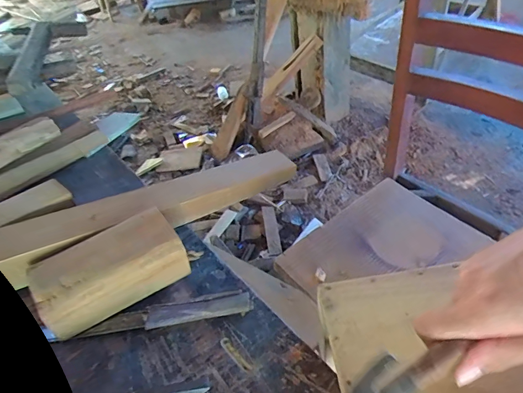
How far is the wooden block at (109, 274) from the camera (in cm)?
40.1
